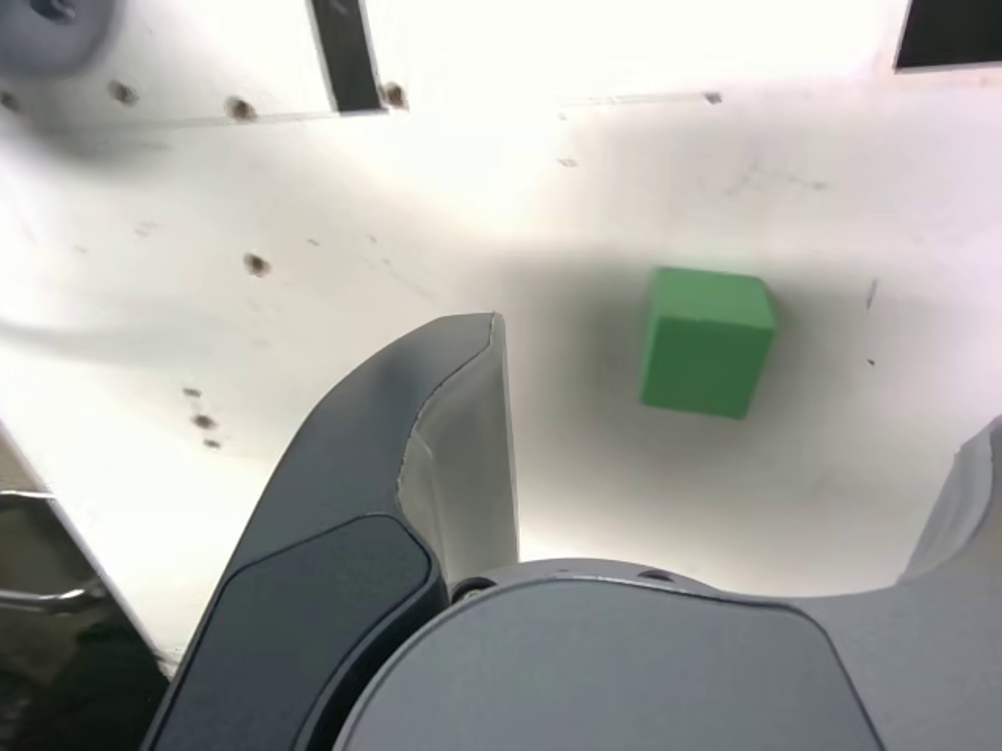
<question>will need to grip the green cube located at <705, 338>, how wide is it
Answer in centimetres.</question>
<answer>4.1 cm.</answer>
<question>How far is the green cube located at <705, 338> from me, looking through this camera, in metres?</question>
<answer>0.208 m.</answer>
